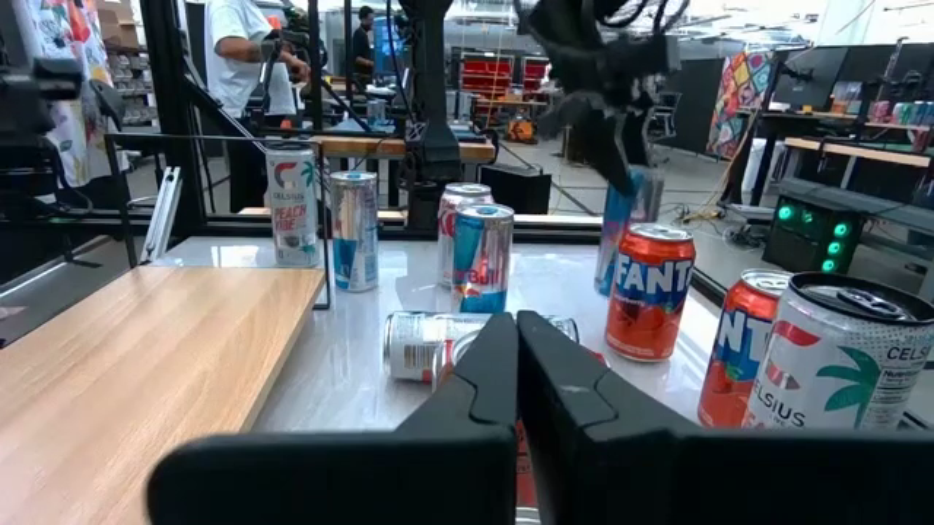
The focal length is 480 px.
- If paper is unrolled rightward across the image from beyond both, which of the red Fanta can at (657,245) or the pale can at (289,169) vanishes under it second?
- The red Fanta can.
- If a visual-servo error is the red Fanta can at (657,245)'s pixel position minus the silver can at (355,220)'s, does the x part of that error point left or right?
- Right.
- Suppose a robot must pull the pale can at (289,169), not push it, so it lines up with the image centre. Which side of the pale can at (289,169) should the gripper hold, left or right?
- Right.
